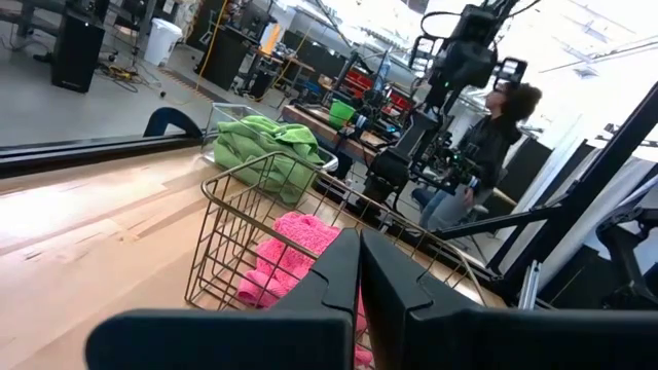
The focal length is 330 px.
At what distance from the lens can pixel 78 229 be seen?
1.064ft

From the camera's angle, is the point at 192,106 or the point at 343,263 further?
the point at 192,106

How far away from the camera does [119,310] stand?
0.271 m

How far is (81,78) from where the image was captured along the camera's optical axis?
2717 millimetres

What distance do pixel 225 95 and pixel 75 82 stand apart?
2.524 metres

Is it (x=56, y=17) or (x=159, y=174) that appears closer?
(x=159, y=174)

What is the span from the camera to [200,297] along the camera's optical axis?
32.6 cm

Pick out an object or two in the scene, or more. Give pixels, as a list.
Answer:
- person (491,134)

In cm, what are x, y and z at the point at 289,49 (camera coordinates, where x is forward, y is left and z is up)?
(512.9, 64.4, 213.4)

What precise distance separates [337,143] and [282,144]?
47.42 inches

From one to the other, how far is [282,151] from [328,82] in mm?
4854

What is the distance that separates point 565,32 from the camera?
4.199 meters

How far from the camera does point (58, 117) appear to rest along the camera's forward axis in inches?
88.12

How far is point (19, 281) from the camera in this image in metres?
0.252

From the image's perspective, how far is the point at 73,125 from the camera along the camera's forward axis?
2.242m

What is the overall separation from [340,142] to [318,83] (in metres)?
3.711

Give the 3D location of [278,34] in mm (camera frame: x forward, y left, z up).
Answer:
(5009, 801, 2320)

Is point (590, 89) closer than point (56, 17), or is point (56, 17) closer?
point (56, 17)
